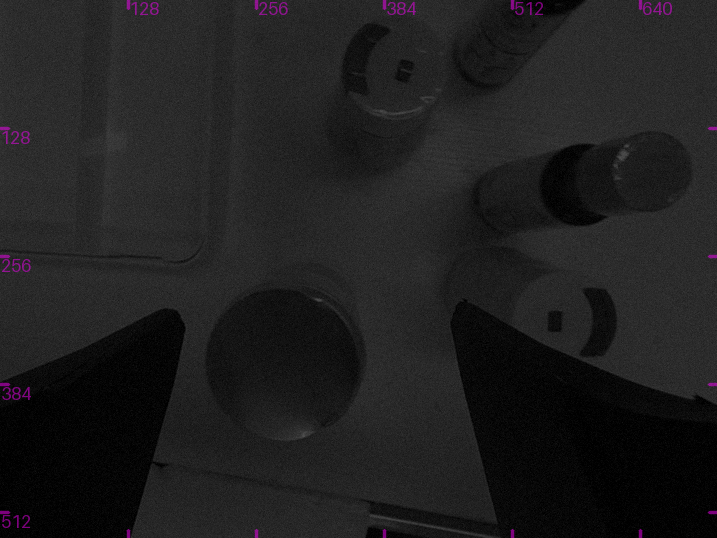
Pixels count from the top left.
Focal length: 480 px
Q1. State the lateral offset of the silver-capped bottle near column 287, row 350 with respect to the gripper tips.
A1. left: 1.1 centimeters

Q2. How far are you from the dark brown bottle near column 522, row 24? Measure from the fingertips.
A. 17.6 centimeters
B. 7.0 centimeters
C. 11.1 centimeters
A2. A

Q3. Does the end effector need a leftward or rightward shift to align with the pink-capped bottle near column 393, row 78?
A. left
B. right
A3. B

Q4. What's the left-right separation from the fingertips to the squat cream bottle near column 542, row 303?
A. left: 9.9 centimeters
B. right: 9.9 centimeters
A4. B

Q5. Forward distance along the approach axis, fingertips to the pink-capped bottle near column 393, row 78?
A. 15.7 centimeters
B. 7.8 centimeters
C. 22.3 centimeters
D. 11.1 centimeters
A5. D

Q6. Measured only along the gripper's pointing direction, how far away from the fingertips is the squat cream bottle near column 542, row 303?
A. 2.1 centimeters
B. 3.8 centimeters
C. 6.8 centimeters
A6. B

